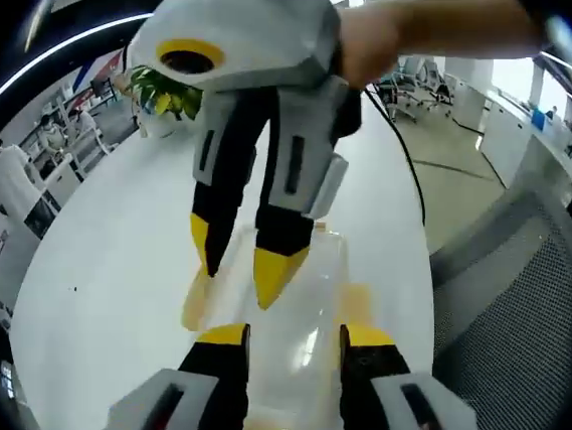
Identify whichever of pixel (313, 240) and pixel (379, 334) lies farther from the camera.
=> pixel (313, 240)
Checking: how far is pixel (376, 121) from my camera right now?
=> around 21 inches
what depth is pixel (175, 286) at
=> around 10 inches
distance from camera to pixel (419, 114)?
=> around 104 inches
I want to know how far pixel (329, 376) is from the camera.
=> around 6 inches
